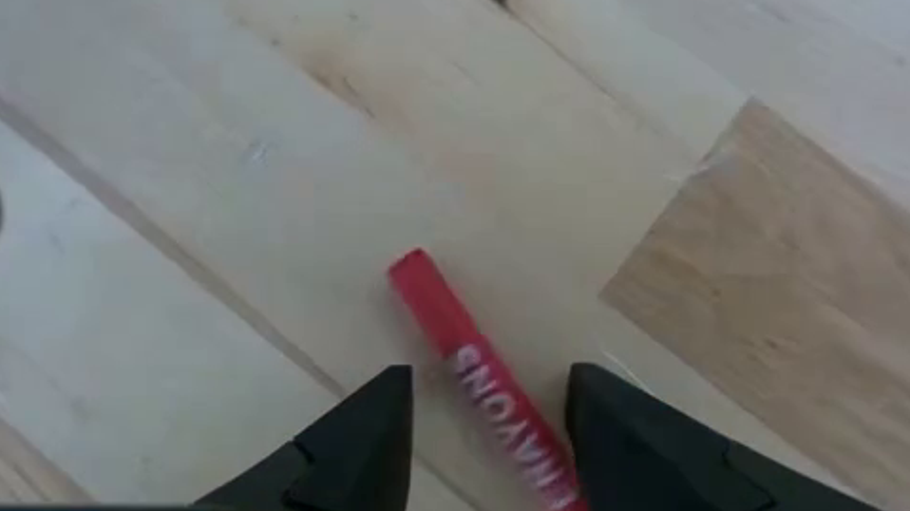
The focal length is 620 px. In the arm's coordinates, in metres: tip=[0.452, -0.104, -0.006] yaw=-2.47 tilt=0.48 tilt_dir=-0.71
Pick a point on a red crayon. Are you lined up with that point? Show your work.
Red crayon: at (464, 346)
Where the gripper would land: (496, 395)
Offset right in the picture ~ -0.005 m
Offset up in the picture ~ 0.008 m
Picture right, in the arm's axes = (cos(yaw), sin(yaw)) = (cos(-2.47), sin(-2.47)) = (-0.783, -0.622)
Picture up, in the arm's axes = (-sin(yaw), cos(yaw)) = (0.622, -0.783)
Move = offset right * picture right + offset up * picture up = -0.005 * (-0.783, -0.622) + 0.008 * (0.622, -0.783) = (0.009, -0.003) m
New position = tip + move = (0.452, -0.104) + (0.009, -0.003) = (0.461, -0.107) m
Distance to move = sqrt(0.009**2 + (-0.003)**2) = 0.009 m
Lined up (within 0.02 m)? 0.009 < 0.02, so yes
